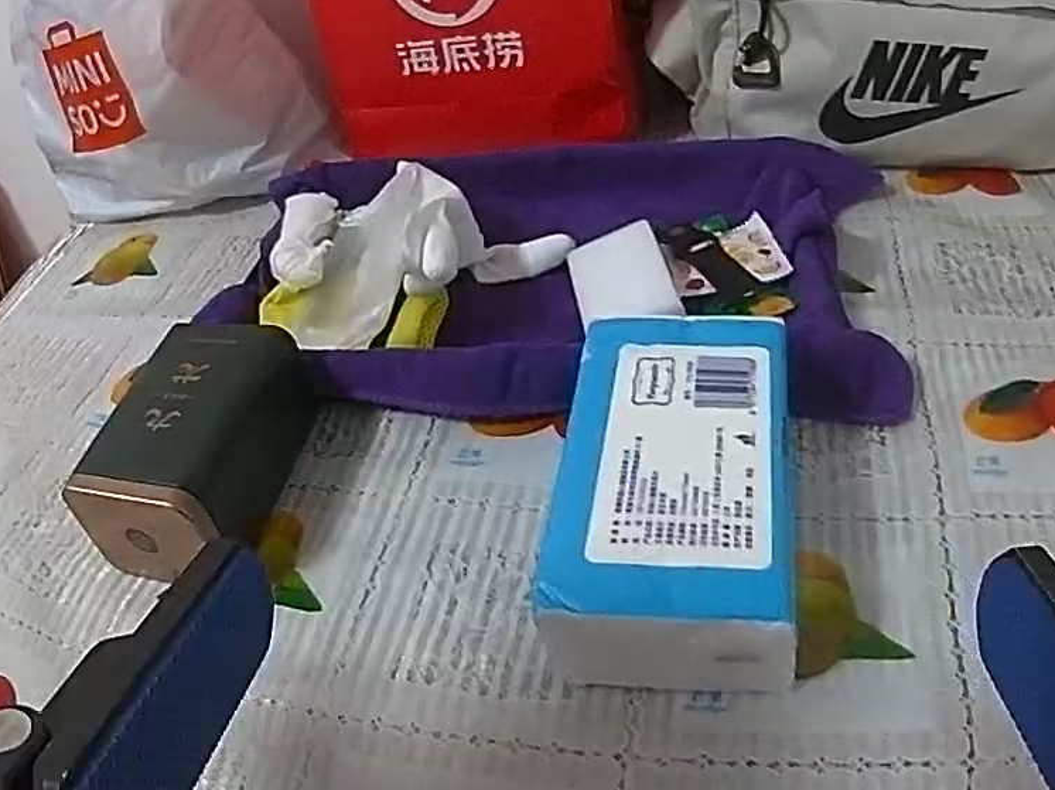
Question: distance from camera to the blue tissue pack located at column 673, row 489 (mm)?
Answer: About 312 millimetres from the camera.

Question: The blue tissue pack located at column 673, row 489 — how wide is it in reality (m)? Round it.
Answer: Somewhere near 0.09 metres.

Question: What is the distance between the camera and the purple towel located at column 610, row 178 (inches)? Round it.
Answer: I'd estimate 23 inches.

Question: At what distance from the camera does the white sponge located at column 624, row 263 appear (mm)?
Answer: 458 millimetres or so.

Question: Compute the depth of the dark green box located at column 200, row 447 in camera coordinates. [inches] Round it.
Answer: Looks like 14 inches.

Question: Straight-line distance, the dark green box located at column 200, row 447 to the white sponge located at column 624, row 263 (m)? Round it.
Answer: About 0.23 metres apart.

